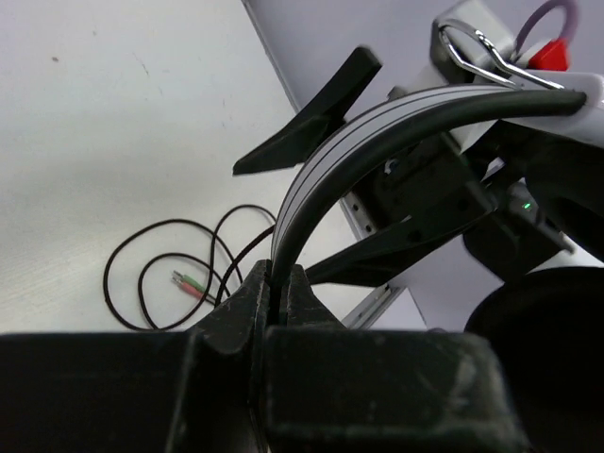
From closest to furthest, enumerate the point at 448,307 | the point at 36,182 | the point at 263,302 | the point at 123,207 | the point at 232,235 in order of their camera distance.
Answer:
1. the point at 263,302
2. the point at 36,182
3. the point at 123,207
4. the point at 232,235
5. the point at 448,307

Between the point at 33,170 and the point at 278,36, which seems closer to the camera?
the point at 33,170

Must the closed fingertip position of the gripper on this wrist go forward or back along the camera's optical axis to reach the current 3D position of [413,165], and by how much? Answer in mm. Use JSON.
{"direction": "forward", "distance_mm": 91}

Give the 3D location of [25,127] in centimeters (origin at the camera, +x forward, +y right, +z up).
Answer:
(38.5, -28.2, 10.7)

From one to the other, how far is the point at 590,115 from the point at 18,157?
456 mm

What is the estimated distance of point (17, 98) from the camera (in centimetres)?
38.8

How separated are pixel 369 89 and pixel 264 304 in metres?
0.663

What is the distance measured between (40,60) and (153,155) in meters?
0.155

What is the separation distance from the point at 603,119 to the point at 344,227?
61.0 centimetres

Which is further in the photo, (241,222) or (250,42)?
(250,42)

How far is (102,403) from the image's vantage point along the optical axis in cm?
3.1

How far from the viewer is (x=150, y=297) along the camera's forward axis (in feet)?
1.388

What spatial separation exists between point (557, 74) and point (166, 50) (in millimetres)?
553

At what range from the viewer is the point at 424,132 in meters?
0.103

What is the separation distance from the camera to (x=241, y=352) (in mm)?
63

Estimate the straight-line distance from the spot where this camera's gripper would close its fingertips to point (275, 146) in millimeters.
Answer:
135

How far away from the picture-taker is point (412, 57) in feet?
2.053

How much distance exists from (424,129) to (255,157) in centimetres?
17.1

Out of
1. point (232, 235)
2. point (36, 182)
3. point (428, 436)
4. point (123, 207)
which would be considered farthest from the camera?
point (232, 235)

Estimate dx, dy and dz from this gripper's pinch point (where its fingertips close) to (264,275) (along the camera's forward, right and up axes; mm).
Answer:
(-22, -5, 1)

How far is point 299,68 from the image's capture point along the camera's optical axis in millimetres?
756

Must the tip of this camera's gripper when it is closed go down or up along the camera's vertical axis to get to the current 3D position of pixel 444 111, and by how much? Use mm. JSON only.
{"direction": "up", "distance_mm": 49}

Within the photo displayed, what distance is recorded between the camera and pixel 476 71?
190mm

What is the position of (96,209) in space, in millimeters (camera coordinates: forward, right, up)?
(410, -221, 22)

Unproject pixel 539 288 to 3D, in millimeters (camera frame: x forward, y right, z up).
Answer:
(175, 117, -28)

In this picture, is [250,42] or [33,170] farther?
[250,42]

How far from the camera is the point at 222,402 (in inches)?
2.23
